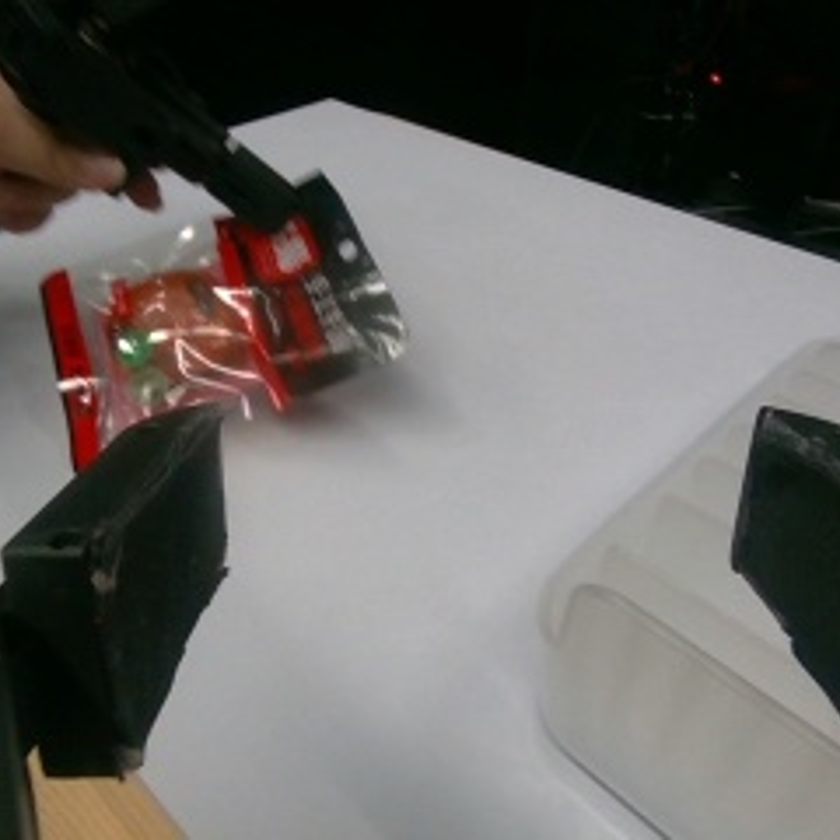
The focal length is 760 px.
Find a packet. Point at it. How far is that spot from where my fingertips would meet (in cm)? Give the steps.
Where the fingertips would meet: at (464, 464), depth ≈ 11.2 cm
Packet: at (232, 313), depth ≈ 35.3 cm
Ahead = object depth - fingertip depth = 35.3 - 11.2 = 24.1 cm
Right of the fingertips ≈ -8.9 cm
Down from the fingertips ≈ -5.6 cm
Distance = √(ahead² + right² + down²) = √(24.1² + (-8.9)² + (-5.6)²) = 26.3 cm
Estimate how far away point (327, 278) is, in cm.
35.4
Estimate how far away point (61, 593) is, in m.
0.065
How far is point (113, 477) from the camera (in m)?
0.077
